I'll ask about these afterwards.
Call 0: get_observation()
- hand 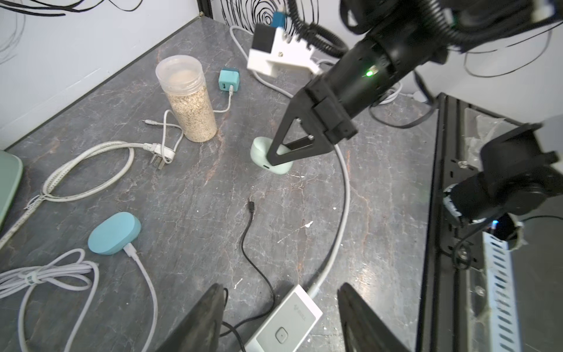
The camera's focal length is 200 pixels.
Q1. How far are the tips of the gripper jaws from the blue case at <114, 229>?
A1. 11.4 inches

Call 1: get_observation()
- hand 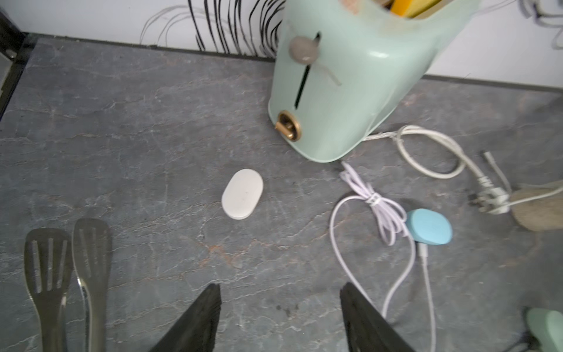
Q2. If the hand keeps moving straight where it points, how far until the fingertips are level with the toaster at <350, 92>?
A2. 4.8 inches

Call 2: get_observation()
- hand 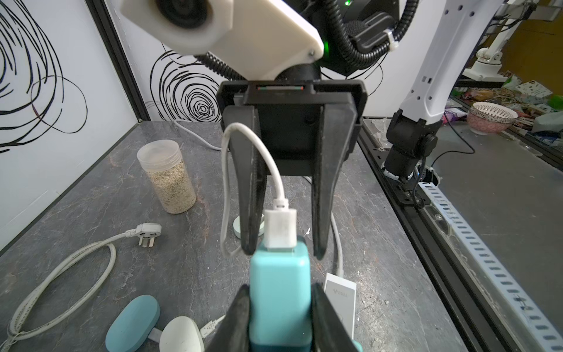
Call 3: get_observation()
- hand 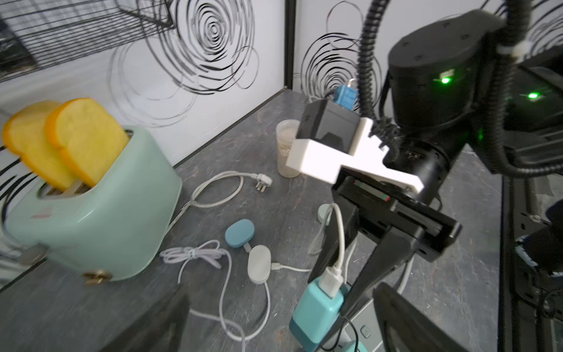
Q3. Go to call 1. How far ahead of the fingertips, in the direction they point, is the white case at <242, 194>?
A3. 5.5 inches

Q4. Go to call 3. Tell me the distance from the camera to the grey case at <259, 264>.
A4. 13.7 inches

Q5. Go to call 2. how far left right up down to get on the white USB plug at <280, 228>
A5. right by 0.0 inches; up by 1.2 inches

